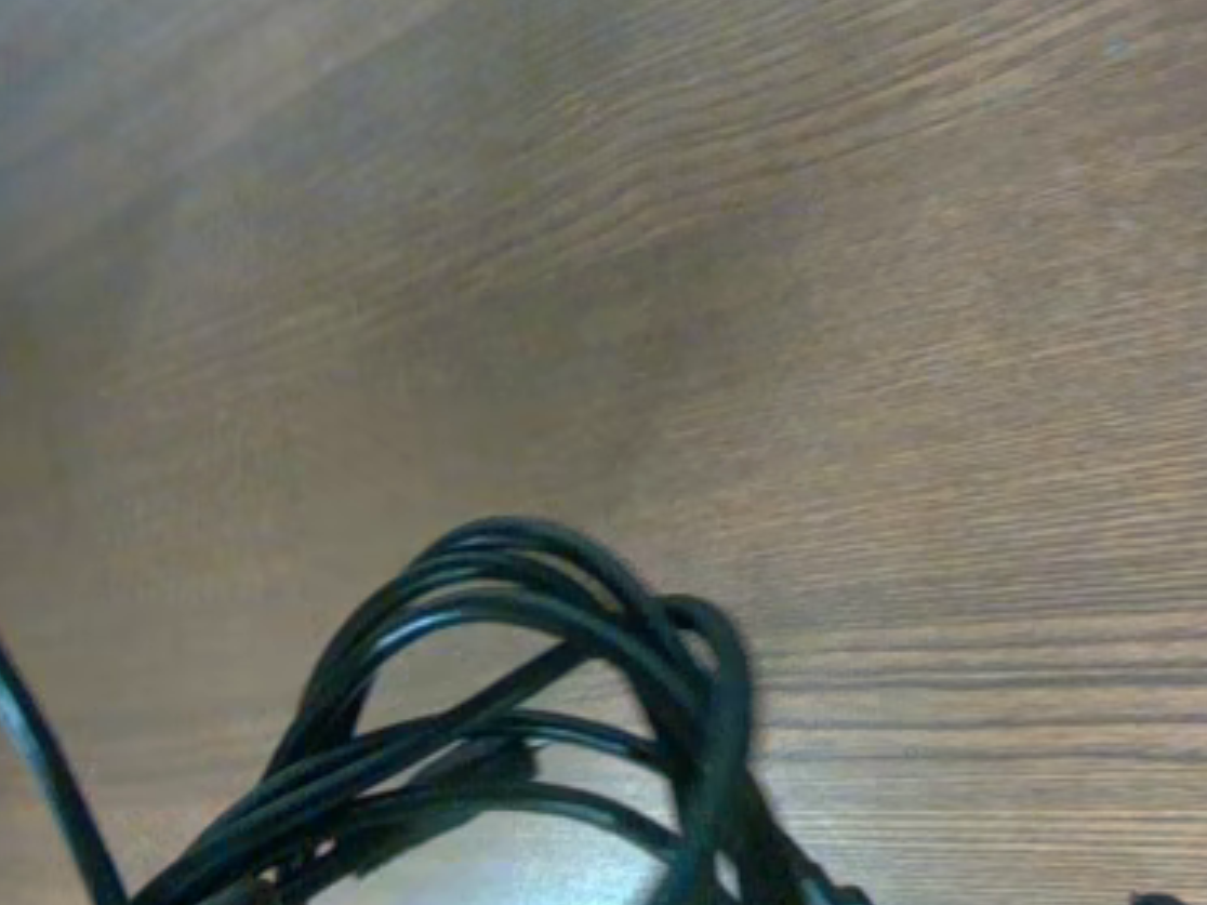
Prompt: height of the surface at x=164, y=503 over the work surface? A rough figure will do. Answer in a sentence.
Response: Measured up from the work surface, the surface at x=164, y=503 is at 0 in.

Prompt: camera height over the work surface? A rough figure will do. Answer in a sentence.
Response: The camera is 11 in above the work surface.

